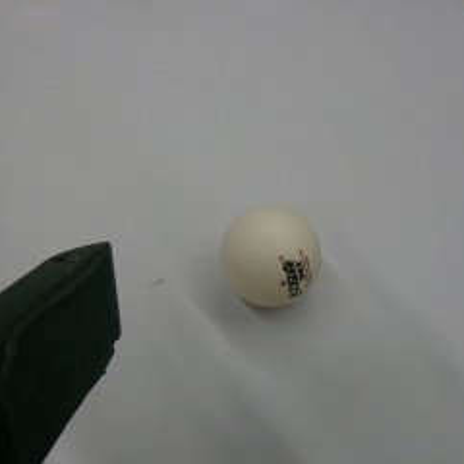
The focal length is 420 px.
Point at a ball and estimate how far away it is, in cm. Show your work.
Pixel: (271, 256)
Endpoints: (270, 207), (270, 306)
Size in the image = 306 - 207 = 99 px
Physical size ≈ 3.7 cm
Distance from the camera = focal length * physical size / size in the image = 420 * 3.7 / 99 = 15.7 cm
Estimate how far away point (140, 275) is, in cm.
17.4
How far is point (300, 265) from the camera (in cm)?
15.2
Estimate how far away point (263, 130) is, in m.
0.236
